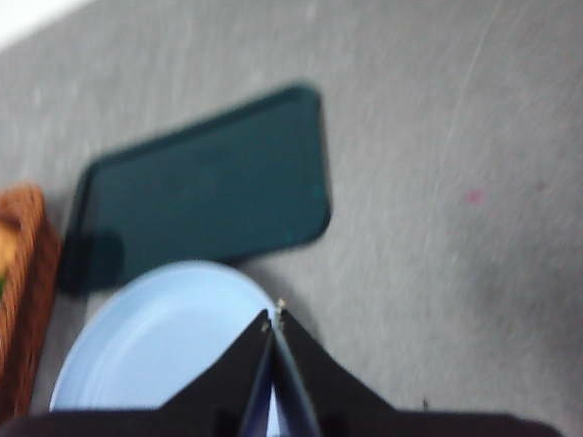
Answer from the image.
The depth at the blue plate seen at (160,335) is 34.5 cm.
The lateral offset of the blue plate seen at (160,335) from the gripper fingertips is 8.6 cm left.
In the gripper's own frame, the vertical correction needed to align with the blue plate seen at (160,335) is 12.5 cm down.
